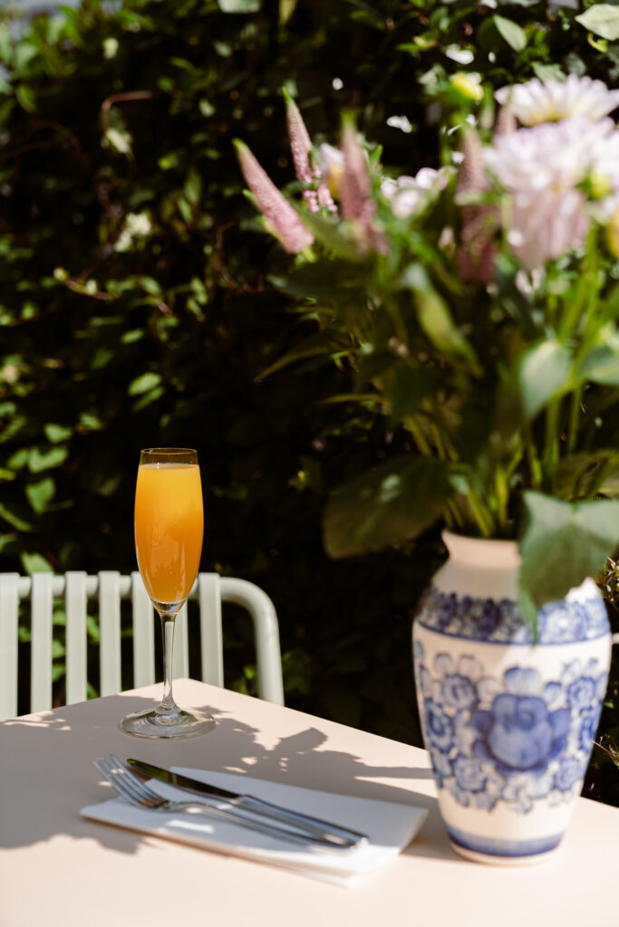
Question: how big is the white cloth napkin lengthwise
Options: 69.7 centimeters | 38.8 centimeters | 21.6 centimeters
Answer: 21.6 centimeters

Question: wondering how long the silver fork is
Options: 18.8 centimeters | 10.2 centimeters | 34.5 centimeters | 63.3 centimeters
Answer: 18.8 centimeters

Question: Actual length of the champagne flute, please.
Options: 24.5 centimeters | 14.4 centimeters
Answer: 24.5 centimeters

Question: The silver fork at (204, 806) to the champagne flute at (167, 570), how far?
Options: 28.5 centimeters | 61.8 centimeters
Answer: 28.5 centimeters

